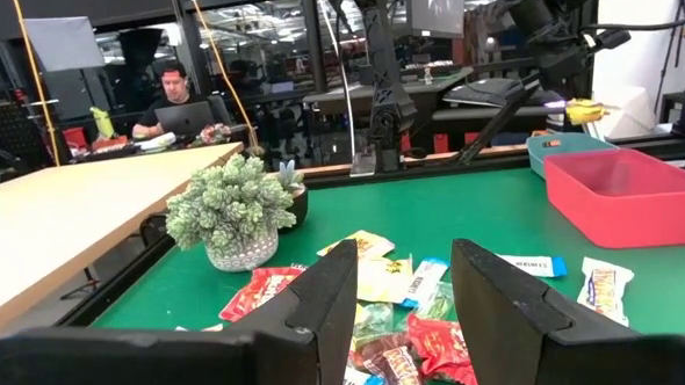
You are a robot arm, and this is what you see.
Give the depth of pixel (278, 102) relative to the camera. -> Pixel (278, 102) lies at roughly 339.5 cm from the camera.
From this vantage point, how far off is pixel (240, 289)? -> Measured from the camera, pixel (240, 289) is 45.7 cm away.
What is the distance between the camera and pixel (362, 369)? -> Seen from the camera, pixel (362, 369) lies at a depth of 30.9 cm.
Pick the farther one: pixel (684, 231) or pixel (15, 53). -> In this photo, of pixel (684, 231) and pixel (15, 53), the more distant one is pixel (15, 53).
Depth reading at pixel (164, 367)? -> Measured from the camera, pixel (164, 367) is 3.7 cm away.
